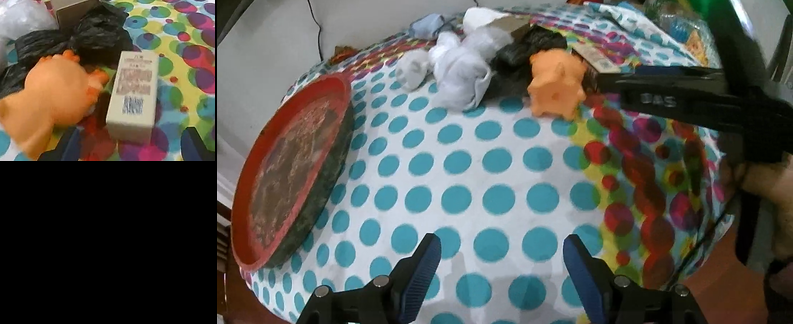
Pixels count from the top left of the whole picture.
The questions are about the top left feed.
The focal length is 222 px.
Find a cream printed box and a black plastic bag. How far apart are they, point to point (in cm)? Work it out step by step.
Cream printed box: at (135, 96), depth ≈ 14.1 cm
Black plastic bag: at (80, 43), depth ≈ 18.1 cm
Offset across the image ≈ 6.0 cm
Depth offset = 18.1 − 14.1 = 4.0 cm
Straight-line distance = √(offset across the image² + depth offset²) = √(6.0² + 4.0²) = 7.2 cm
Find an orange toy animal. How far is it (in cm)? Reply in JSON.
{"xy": [50, 96], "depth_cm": 13.1}
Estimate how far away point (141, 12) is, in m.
0.251
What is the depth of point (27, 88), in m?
0.134
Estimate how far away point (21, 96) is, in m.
0.125
